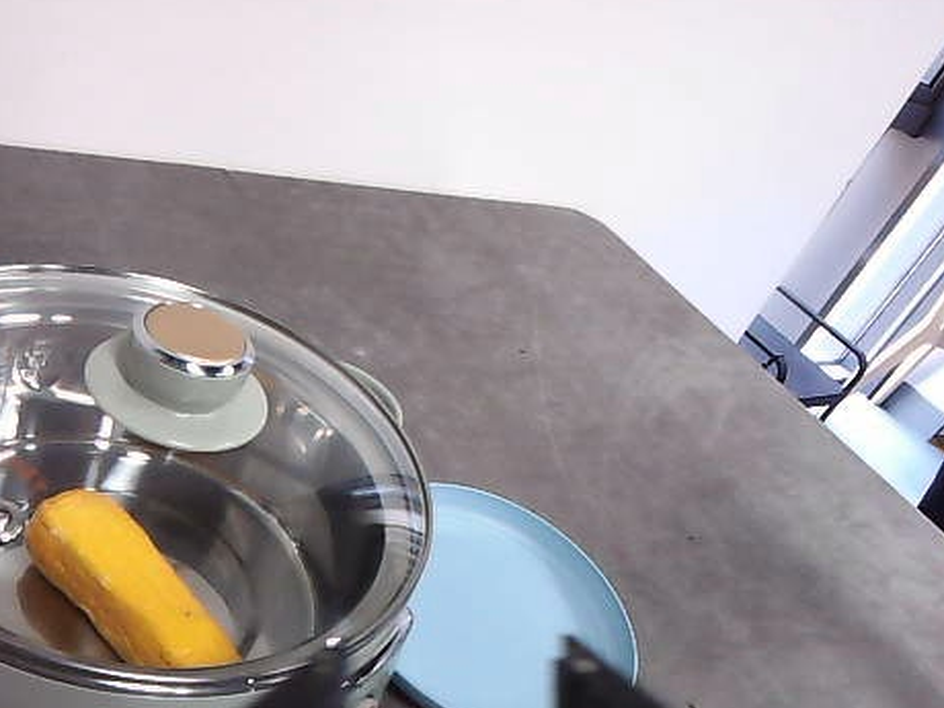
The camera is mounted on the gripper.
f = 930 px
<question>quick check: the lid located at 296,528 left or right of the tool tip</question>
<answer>Left.</answer>
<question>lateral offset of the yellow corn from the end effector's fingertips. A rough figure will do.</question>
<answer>Left 153 mm.</answer>
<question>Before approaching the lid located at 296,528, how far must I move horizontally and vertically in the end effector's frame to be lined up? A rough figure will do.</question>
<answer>Left 81 mm / down 120 mm.</answer>
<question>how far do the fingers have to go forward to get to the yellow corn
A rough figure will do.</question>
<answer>244 mm.</answer>
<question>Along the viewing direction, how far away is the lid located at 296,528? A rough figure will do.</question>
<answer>479 mm.</answer>
